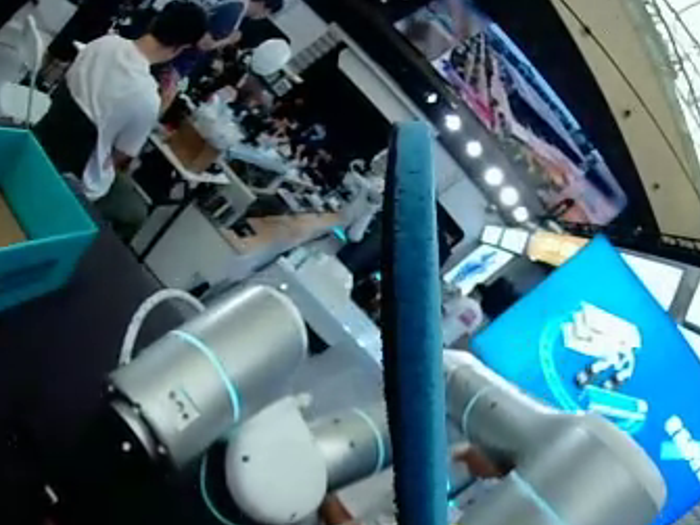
**What's the distance to the point at (579, 344) from the camera position in m?**
1.36m from the camera.

**What's the distance between the point at (149, 224) and the point at (579, 344) in m?**
Straight line: 2.30m.

**Pick the farther one: the point at (61, 413) or the point at (529, 484).**
the point at (61, 413)

